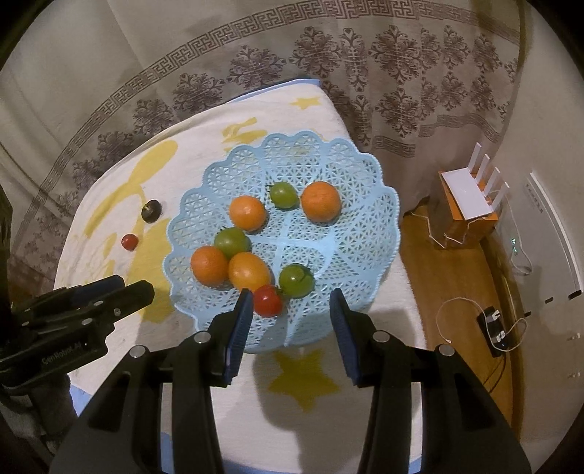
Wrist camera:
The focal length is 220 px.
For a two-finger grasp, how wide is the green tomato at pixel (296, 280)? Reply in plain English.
To grasp the green tomato at pixel (296, 280), the gripper must open about 28 millimetres.
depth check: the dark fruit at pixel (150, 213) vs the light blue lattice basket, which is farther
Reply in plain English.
Seen from the camera, of the dark fruit at pixel (150, 213) and the light blue lattice basket the further one is the dark fruit.
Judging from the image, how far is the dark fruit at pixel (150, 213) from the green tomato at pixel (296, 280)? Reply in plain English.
The dark fruit at pixel (150, 213) and the green tomato at pixel (296, 280) are 269 millimetres apart.
